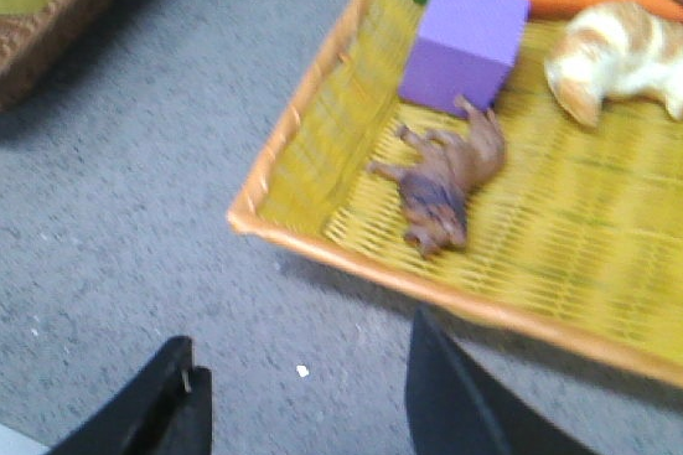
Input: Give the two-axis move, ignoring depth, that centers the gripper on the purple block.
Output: 0.098 m right, 0.032 m up
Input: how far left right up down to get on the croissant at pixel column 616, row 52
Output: 0.196 m right, 0.027 m up
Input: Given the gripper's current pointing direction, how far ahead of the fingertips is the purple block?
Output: 0.279 m
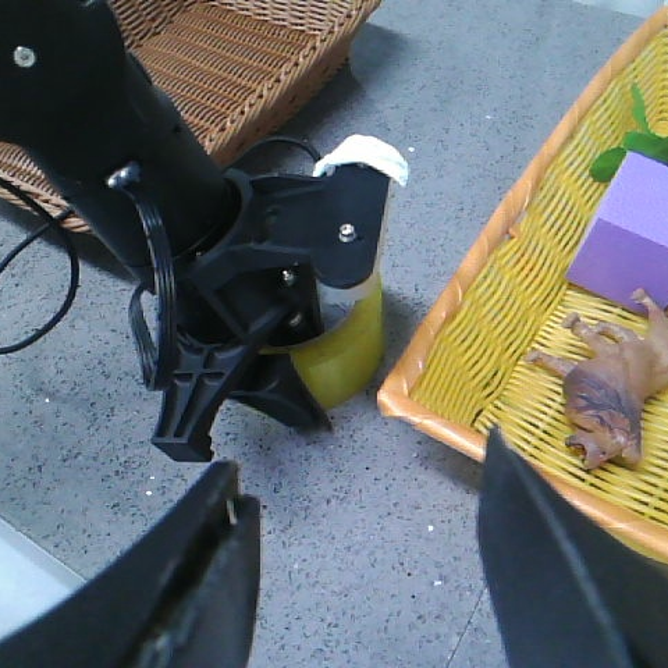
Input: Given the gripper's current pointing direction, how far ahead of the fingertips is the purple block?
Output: 0.271 m
